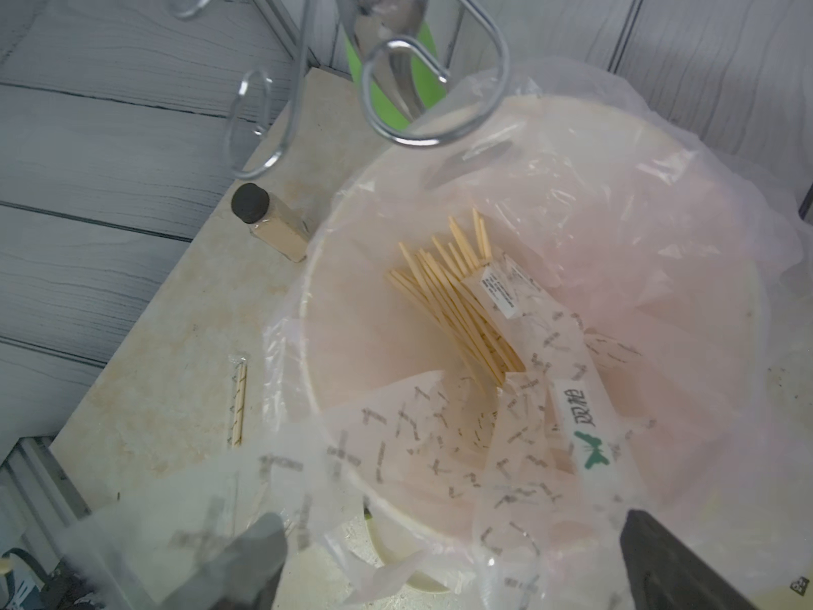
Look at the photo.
[request] If the camera image were flipped horizontally, on which side of the black cap @ [250, 200] would the packaging appear, right or left?
[reply] Left.
[request] Suppose a robot must pull the spice bottle @ [274, 223], not push it, so it ends up further off-centre in the image. Which side of the spice bottle @ [274, 223] should the gripper hold, right or left?
[reply] Left.
[request] Taking error as where the robot ended minus where it should be, in image x increasing rightward: if it should be at the packaging but ended at the spice bottle @ [274, 223], is the error negative or positive?
[reply] Negative.
[request] If someone crossed the black cap @ [250, 200] over to the gripper's opposite side, would it move right or left as seen by the camera?
[reply] Right.
[request] If you ran a tape measure from the lens to each object, which of the packaging or the spice bottle @ [274, 223] would give the smaller reading?
[reply] The packaging.
[request] In a camera frame with z pointing forward, is the z-offset from the spice bottle @ [274, 223] to the packaging negative or positive?
[reply] Negative.
